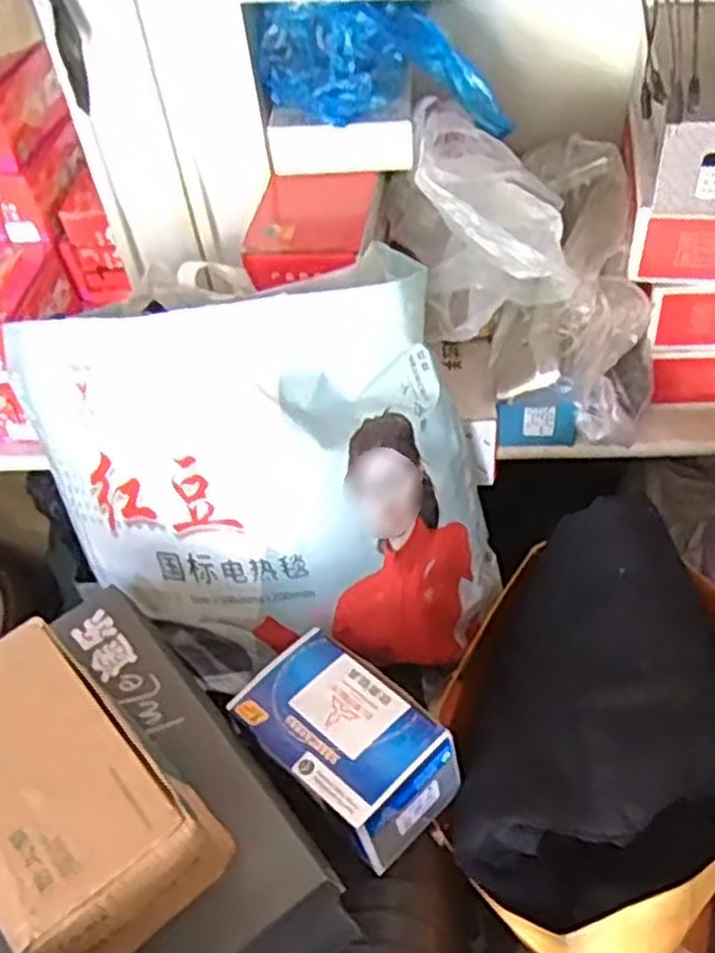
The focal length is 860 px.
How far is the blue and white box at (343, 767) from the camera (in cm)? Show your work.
Edges: (276, 657), (430, 825)
True size ≈ 16.4 cm
Size in pixels = √((430 − 276)² + (825 − 657)²) = 228 px
Distance = focal length × true size ÷ size in pixels = 860 × 16.4 ÷ 228 = 61.9 cm
